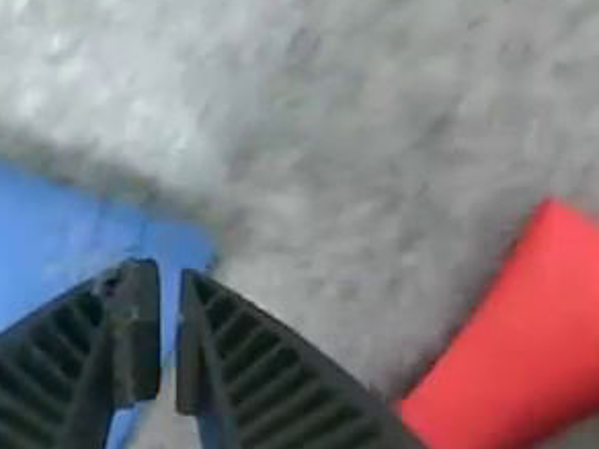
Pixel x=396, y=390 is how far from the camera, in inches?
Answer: 6.5 in
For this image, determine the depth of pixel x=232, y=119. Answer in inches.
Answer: 5.6 in
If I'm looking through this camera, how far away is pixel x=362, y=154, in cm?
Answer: 14.7 cm
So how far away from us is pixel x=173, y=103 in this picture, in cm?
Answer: 13.9 cm
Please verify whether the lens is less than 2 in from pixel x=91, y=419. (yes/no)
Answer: no
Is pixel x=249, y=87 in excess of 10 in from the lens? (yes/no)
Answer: no
